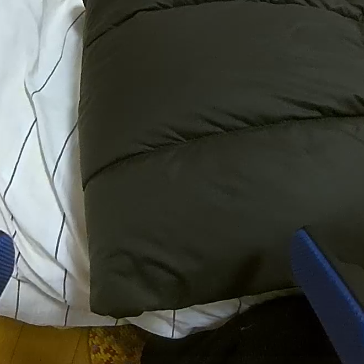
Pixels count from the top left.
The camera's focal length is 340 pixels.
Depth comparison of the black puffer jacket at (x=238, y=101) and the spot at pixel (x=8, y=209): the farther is the spot at pixel (x=8, y=209).
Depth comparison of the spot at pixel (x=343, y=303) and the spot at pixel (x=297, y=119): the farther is the spot at pixel (x=297, y=119).
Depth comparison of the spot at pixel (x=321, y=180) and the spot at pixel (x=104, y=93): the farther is the spot at pixel (x=104, y=93).
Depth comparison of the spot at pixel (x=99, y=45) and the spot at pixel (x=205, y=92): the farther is the spot at pixel (x=99, y=45).
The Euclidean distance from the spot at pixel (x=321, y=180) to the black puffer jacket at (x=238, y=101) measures 6 centimetres.
